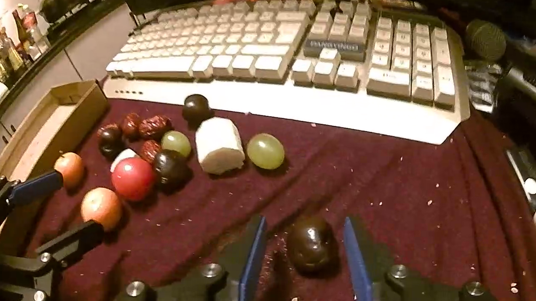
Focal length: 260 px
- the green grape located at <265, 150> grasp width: 26 mm.
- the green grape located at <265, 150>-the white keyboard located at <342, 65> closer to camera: The green grape.
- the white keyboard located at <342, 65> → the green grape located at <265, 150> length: 97 mm.
